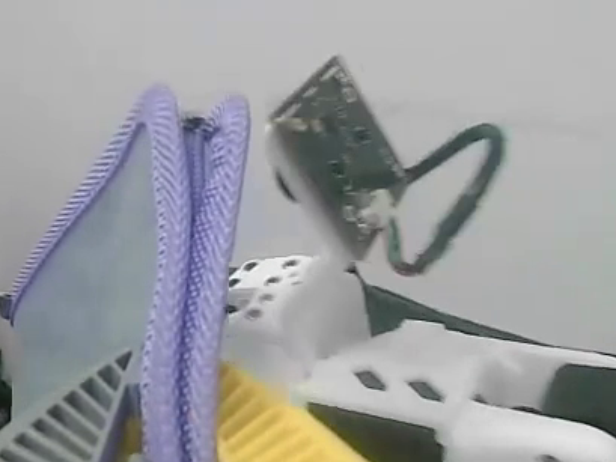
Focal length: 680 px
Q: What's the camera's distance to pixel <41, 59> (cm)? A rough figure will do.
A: 129 cm
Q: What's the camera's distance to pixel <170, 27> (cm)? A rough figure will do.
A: 105 cm
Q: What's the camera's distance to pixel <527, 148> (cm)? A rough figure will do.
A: 74 cm
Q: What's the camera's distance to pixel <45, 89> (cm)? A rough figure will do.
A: 131 cm
